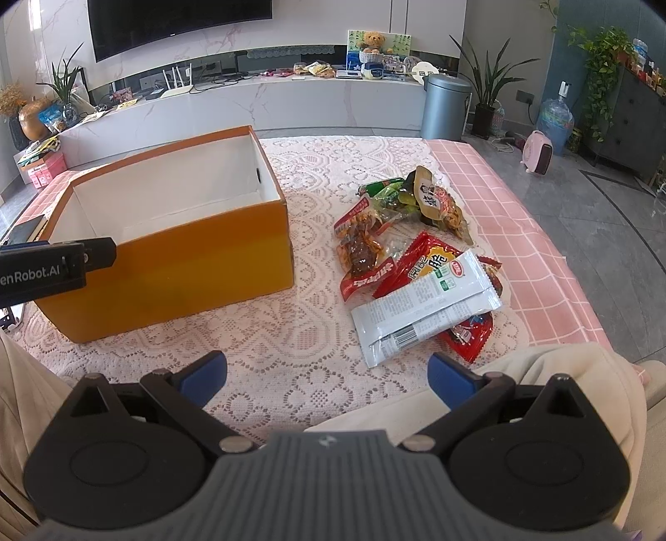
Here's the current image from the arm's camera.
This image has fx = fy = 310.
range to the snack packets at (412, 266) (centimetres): 31.3
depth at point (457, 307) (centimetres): 26.4
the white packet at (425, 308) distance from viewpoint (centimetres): 27.8
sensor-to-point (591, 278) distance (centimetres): 92.0
